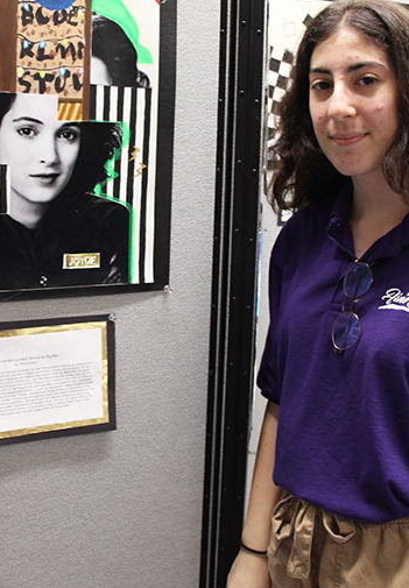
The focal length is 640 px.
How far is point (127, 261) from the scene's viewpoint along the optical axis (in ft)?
3.28

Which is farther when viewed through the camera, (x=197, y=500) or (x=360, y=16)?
(x=197, y=500)

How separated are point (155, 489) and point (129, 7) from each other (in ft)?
2.52

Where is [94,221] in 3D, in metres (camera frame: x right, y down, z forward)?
(-0.17, -0.11, 0.97)

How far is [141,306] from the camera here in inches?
40.4

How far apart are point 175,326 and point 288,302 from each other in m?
0.19

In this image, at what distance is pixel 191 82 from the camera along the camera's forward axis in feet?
3.24

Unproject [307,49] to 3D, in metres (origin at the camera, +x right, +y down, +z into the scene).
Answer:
(0.15, -0.36, 0.93)

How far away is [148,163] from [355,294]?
37 cm

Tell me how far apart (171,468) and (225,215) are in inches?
16.9

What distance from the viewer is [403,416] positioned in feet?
2.72

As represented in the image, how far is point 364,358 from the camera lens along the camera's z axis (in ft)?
2.76

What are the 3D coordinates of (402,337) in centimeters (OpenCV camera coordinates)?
(24, 5, 82)

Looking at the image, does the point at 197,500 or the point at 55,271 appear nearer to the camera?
the point at 55,271

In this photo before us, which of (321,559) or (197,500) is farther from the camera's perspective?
(197,500)

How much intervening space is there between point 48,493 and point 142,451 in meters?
0.16

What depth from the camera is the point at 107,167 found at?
37.5 inches

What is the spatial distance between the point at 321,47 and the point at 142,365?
553 mm

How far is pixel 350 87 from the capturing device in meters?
0.85

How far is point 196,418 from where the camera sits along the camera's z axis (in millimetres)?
1109

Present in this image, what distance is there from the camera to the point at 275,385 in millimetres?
1035
